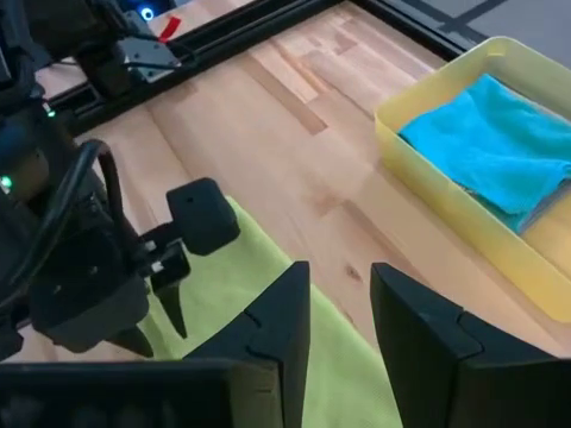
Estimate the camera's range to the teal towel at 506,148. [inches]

14.3

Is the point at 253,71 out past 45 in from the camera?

No

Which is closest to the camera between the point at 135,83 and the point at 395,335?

point at 395,335

